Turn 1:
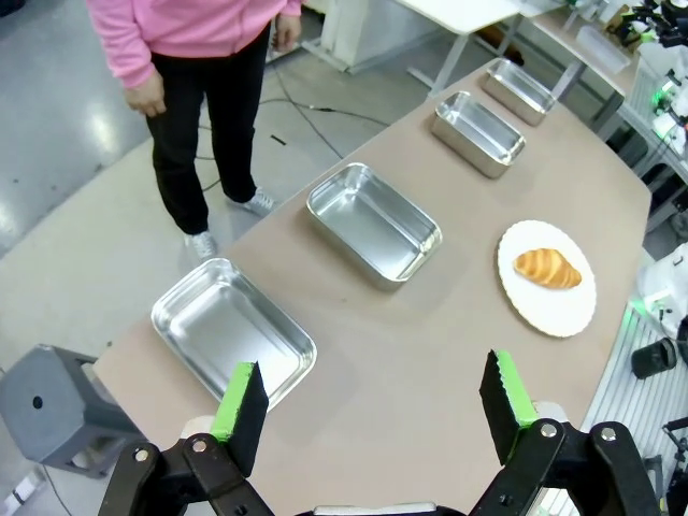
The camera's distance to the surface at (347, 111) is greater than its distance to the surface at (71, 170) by 0.455 m.
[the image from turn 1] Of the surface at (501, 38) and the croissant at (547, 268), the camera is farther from the surface at (501, 38).
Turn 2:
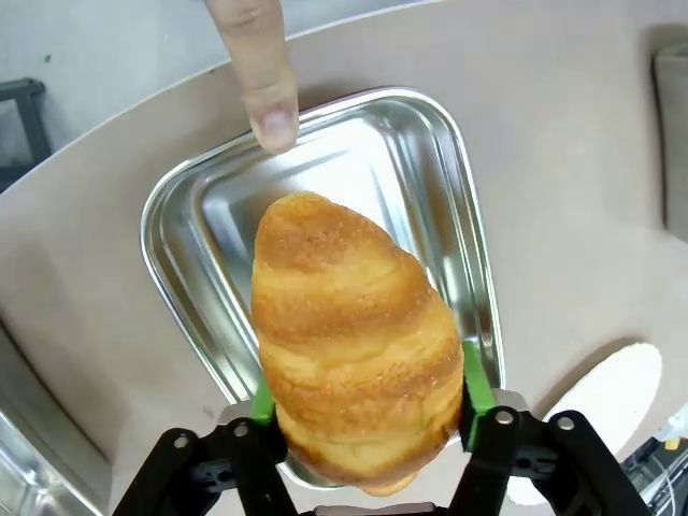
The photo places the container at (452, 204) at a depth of 0.157 m.
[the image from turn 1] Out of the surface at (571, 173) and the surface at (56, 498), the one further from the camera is the surface at (56, 498).
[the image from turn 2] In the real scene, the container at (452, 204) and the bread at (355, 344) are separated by 0.090 m, point to point.
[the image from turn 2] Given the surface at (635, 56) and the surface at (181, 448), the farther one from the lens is the surface at (635, 56).
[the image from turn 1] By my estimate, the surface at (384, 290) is 0.558 m from the camera.
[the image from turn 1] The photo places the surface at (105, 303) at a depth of 1.321 m.
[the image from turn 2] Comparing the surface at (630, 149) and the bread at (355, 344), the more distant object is the surface at (630, 149).
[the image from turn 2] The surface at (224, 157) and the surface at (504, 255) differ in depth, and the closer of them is the surface at (224, 157).
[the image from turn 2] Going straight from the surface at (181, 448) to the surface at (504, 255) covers 0.208 m.
